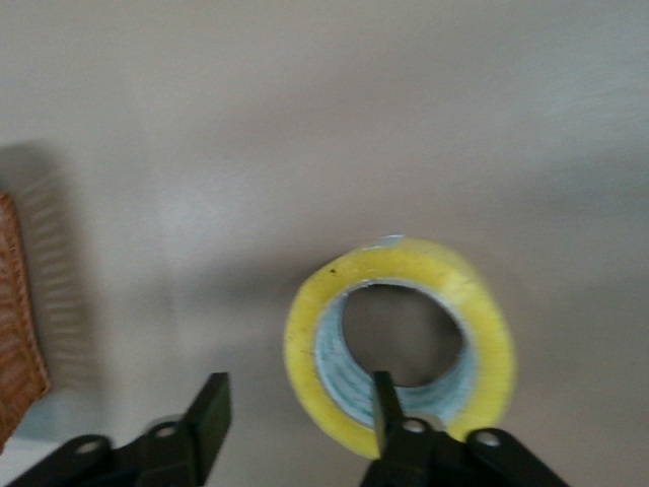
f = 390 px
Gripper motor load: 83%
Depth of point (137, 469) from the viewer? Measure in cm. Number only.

10.2

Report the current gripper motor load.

The gripper motor load is 83%.

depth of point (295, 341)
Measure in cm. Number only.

20.6

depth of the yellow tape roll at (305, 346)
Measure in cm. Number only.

20.5

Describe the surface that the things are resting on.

They are resting on a plain, smooth, greyish surface.

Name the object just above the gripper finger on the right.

A roll of tape.

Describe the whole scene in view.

A roll of yellow tape with a pale blue inner core lies on a plain greyish surface, near the black gripper fingers at the bottom of the picture. At the left edge, part of a textured orange-brown object is visible, with a shadow beside it.

